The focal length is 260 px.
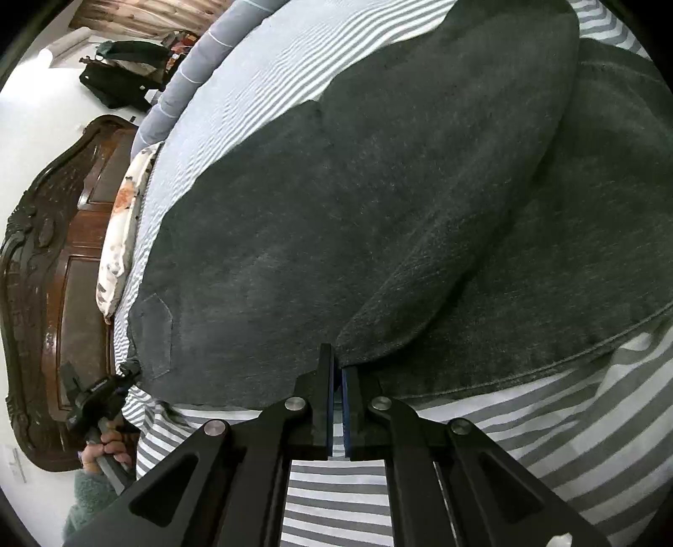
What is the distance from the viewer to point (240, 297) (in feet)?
0.610

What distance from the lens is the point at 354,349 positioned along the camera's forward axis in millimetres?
117

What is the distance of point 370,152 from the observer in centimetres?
13.8

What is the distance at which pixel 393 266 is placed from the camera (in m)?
0.129

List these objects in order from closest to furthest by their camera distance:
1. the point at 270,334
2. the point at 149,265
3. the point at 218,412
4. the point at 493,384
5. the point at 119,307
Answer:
the point at 493,384, the point at 270,334, the point at 218,412, the point at 149,265, the point at 119,307

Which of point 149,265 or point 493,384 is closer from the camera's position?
point 493,384

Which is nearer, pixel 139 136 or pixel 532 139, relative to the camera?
pixel 532 139

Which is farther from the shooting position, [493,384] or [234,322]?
[234,322]

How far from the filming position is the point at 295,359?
14.9 centimetres

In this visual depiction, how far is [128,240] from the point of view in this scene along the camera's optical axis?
1.887ft

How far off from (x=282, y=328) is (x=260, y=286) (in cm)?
3.6

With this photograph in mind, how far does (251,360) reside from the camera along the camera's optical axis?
0.172m

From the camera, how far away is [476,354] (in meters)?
0.103

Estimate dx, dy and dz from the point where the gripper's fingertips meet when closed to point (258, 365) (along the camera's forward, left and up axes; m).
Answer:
(0.038, 0.053, -0.018)

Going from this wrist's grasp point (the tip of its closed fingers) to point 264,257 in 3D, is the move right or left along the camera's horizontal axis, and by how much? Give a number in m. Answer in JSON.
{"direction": "left", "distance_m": 0.050}

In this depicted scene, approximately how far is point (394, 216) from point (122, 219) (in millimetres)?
841

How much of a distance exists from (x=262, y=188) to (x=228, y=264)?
67 millimetres

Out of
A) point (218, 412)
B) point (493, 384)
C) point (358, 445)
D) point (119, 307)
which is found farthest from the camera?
point (119, 307)

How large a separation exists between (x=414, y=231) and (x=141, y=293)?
0.392 m

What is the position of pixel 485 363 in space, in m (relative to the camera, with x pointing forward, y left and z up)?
(0.100, -0.069, -0.035)

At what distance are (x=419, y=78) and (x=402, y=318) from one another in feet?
0.501

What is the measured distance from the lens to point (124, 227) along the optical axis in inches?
22.73

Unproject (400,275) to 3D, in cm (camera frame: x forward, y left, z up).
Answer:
(11.8, -3.1, 0.5)

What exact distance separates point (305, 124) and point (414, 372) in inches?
7.25

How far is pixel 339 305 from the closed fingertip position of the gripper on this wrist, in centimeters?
2.8

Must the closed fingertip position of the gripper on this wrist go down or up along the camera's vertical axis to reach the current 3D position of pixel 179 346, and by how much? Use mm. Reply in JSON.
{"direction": "down", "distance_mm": 31}

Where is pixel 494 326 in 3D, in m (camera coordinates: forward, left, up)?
(0.099, -0.072, -0.018)
